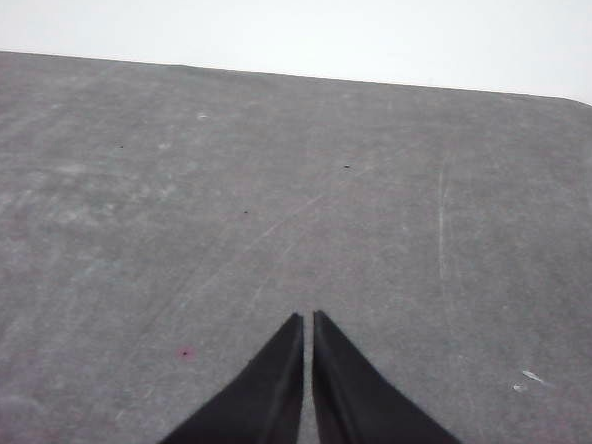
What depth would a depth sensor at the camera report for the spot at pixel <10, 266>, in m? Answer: 0.305
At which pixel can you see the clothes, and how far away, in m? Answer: No clothes visible
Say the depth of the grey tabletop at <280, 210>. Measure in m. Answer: 0.379
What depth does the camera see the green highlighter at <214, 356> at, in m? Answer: Not found
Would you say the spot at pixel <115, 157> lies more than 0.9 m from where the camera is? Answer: No
